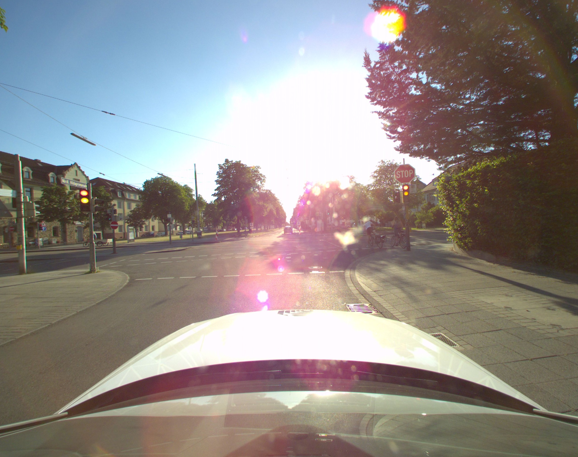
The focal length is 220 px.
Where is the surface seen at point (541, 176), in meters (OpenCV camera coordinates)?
(5.66, -1.14, 4.79)

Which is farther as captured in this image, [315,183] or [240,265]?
[315,183]

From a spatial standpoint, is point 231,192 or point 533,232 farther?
point 231,192

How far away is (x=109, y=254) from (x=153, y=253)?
294 centimetres

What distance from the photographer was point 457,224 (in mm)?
7804

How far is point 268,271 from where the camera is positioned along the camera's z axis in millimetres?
7501

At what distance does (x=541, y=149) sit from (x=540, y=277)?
2792 mm

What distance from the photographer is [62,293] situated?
546 centimetres

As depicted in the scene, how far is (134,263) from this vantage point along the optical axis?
1129cm

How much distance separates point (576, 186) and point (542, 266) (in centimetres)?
203

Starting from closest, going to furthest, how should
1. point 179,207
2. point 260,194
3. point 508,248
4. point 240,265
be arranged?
1. point 508,248
2. point 240,265
3. point 260,194
4. point 179,207

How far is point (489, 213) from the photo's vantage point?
619 cm

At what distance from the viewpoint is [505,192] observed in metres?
5.54

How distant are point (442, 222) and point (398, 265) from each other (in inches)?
138

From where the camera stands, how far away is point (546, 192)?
468 cm

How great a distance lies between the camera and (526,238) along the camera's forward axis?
5.41 m

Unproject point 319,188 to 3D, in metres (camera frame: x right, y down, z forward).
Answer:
(5.38, -6.79, 37.66)

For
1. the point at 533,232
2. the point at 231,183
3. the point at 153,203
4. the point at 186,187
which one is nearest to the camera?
the point at 533,232

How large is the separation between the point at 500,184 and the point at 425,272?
296cm

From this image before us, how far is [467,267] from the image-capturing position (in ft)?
19.5

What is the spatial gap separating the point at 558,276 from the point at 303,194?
4421 centimetres

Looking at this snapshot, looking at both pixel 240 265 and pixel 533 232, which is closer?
pixel 533 232

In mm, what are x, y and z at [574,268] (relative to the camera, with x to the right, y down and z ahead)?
(6097, 851, 4578)
